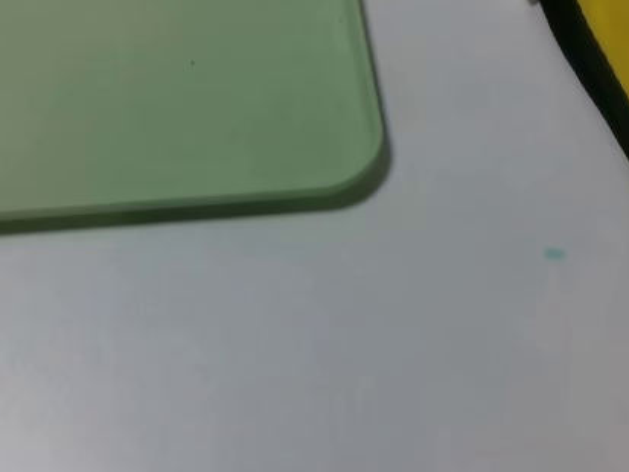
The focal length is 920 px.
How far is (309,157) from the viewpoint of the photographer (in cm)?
43.2

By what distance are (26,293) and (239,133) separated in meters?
0.122

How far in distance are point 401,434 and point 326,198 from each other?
0.113 metres

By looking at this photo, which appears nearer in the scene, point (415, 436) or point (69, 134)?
point (415, 436)

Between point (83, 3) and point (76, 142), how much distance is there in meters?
0.088

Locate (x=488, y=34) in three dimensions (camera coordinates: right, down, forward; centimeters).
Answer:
(8.9, -10.4, 47.8)

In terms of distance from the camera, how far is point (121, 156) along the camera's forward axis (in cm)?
43.0

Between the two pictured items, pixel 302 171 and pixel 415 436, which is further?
pixel 302 171

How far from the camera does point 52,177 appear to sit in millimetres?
423

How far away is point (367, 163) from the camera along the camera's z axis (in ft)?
1.394

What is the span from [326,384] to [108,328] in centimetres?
9.4

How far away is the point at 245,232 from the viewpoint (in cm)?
41.4

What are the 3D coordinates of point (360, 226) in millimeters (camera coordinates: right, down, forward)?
(21, -4, 418)

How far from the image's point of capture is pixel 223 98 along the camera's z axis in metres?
0.449

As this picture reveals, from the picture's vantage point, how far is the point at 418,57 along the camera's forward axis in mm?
469

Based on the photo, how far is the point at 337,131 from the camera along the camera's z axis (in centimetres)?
44.0

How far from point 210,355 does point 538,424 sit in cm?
13.4

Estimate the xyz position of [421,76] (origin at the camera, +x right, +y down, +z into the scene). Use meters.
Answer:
(0.053, -0.079, 0.462)

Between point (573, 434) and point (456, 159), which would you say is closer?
point (573, 434)

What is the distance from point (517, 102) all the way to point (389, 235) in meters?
0.100

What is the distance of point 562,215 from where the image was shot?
1.392 feet
